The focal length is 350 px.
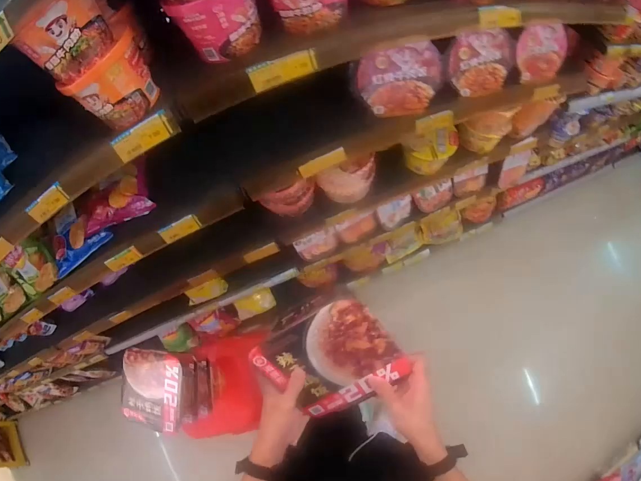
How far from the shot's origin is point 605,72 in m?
0.632

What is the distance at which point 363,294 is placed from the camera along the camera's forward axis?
4.831 feet

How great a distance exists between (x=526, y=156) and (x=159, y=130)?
1121mm

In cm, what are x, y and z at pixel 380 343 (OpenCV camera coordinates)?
(7.5, 12.9, 41.6)

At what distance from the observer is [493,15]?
39.3 centimetres

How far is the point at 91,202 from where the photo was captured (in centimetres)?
59.4

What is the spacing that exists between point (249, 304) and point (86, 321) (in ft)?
2.061

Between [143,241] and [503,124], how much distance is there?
0.899 metres

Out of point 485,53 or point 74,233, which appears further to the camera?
point 74,233

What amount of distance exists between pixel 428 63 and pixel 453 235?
97.7 cm

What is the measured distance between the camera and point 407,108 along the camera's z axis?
0.612 m

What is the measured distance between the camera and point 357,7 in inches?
15.32

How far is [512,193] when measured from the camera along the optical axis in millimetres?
1301

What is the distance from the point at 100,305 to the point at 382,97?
992 millimetres

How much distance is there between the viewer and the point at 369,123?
0.661 metres

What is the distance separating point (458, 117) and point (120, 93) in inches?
26.92

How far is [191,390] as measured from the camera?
0.695m

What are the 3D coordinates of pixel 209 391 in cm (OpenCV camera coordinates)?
(-28.6, 37.6, 78.0)

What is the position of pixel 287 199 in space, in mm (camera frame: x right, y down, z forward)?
(-78, -97, 806)
